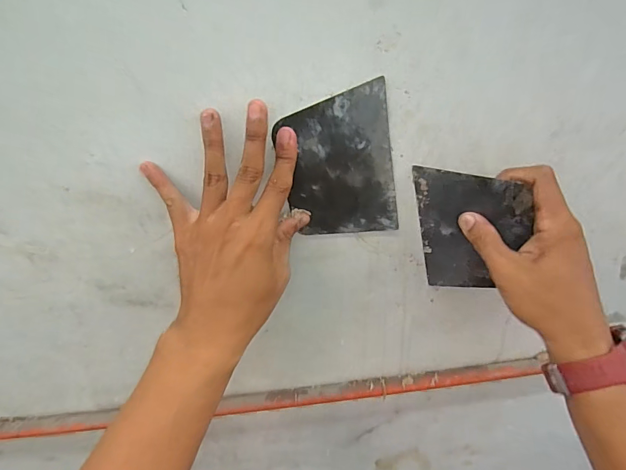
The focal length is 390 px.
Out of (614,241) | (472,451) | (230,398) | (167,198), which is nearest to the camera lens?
(167,198)

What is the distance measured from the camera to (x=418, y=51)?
303 millimetres

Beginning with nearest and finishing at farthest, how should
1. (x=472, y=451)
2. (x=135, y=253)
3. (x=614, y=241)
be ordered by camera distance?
(x=135, y=253) → (x=614, y=241) → (x=472, y=451)

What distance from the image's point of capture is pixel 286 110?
31.8 centimetres

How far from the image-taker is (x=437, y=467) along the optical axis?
2.199ft

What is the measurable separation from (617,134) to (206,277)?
38.8 centimetres

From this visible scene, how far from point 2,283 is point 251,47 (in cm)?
33.1

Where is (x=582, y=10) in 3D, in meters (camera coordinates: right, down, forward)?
(0.208, -0.173, 0.303)

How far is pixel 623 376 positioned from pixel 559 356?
39mm

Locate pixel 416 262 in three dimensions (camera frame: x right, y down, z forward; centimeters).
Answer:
(11.0, 3.0, 41.7)

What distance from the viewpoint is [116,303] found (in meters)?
0.405

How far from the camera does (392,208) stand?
375mm

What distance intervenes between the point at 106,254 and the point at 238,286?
0.516 feet

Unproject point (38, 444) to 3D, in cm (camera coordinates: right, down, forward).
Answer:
(-44.0, 33.5, 62.8)

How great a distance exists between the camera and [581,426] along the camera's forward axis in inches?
11.72

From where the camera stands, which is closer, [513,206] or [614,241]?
[513,206]

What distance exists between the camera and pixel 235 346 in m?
0.305

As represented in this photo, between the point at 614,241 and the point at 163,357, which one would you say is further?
the point at 614,241

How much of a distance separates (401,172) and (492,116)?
3.48 inches

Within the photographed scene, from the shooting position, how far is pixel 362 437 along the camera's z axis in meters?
0.589

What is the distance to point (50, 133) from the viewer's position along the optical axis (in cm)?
31.2

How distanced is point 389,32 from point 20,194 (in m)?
0.329
